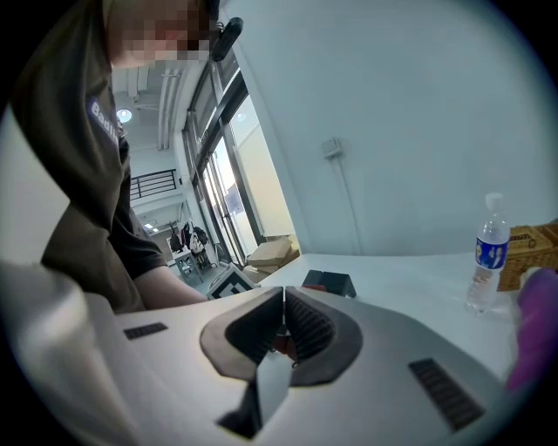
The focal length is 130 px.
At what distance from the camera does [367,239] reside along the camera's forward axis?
55.9 centimetres

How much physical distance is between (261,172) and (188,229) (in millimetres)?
2957

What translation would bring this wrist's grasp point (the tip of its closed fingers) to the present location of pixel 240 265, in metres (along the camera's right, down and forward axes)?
(-0.779, 0.798, 2.351)

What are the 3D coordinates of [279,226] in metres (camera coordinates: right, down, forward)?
(-0.009, 0.052, 1.388)

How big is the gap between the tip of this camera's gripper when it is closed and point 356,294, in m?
0.317

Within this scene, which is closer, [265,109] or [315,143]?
[315,143]

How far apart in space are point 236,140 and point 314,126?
4.243 ft

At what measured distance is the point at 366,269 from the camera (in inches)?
16.38

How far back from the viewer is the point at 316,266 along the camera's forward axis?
0.570 m

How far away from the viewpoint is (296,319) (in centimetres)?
8.6

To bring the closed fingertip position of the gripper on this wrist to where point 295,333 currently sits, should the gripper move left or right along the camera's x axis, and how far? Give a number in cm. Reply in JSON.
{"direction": "right", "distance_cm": 1.9}

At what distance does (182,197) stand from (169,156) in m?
1.446

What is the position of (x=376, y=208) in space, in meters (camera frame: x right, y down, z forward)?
(0.417, -0.058, 0.498)

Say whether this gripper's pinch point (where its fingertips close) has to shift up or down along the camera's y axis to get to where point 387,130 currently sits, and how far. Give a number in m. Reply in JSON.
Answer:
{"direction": "up", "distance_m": 0.413}

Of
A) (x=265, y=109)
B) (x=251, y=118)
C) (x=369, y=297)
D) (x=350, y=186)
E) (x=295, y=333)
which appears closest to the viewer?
(x=295, y=333)

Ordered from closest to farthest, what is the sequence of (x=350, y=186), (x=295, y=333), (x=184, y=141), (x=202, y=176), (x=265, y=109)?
(x=295, y=333), (x=350, y=186), (x=265, y=109), (x=202, y=176), (x=184, y=141)

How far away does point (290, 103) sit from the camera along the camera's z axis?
586mm

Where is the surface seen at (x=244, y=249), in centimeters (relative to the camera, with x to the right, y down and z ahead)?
(-61.1, 47.3, 218.7)

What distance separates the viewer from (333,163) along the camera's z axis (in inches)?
22.40

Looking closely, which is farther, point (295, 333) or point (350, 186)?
point (350, 186)

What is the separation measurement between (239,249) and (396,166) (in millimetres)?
2315

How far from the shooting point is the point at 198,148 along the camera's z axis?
2087 mm

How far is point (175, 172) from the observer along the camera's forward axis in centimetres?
340.2

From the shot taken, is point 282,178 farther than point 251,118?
No

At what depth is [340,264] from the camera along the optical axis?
523 millimetres

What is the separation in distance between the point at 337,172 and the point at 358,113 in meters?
0.279

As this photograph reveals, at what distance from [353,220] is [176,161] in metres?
4.447
